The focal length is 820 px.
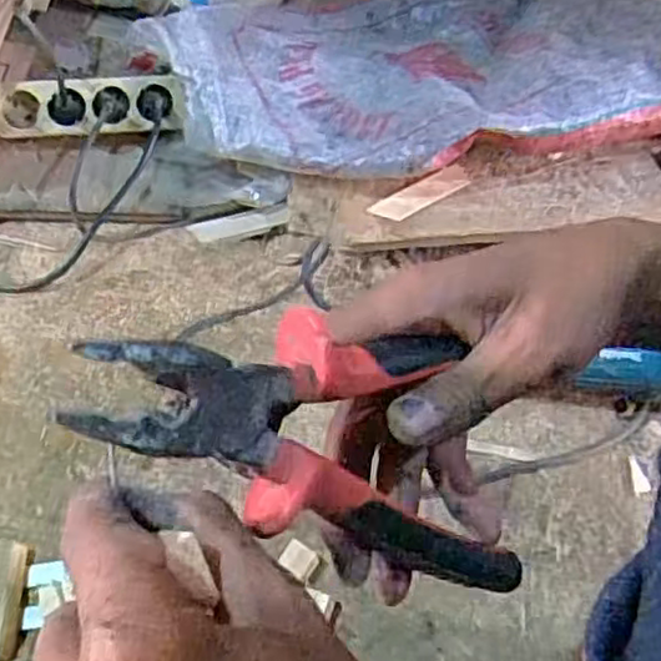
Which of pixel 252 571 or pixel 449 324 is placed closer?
pixel 252 571

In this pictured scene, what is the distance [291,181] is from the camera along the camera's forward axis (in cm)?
78.8

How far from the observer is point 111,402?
2.219 feet

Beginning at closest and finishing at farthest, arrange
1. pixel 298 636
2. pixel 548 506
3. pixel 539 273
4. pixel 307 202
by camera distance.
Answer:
pixel 298 636
pixel 539 273
pixel 548 506
pixel 307 202

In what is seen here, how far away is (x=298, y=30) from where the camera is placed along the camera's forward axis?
93.8cm

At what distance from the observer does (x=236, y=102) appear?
2.632ft

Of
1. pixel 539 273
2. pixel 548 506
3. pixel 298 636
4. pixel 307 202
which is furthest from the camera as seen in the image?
pixel 307 202

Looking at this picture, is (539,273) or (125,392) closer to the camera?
(539,273)

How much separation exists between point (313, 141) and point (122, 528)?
1.939ft

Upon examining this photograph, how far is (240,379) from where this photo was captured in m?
0.251

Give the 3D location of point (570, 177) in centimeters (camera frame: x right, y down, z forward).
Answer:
(23.7, -15.2, 81.6)

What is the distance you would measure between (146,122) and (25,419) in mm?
338

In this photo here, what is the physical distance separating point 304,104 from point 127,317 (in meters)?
0.279

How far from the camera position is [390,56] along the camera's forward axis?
88.8cm

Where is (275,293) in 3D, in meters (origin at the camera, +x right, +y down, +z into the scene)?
(-0.051, -0.035, 0.756)

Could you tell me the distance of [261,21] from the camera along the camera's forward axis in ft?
3.030

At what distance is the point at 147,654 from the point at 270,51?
801mm

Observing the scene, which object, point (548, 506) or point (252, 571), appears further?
point (548, 506)

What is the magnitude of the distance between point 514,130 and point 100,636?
65.5cm

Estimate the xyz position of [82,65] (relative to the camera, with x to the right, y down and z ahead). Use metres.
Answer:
(-0.290, -0.310, 0.927)

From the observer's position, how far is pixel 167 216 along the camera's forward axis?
2.633 ft

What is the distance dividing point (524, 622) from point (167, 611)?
1.447ft

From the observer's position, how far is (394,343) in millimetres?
296
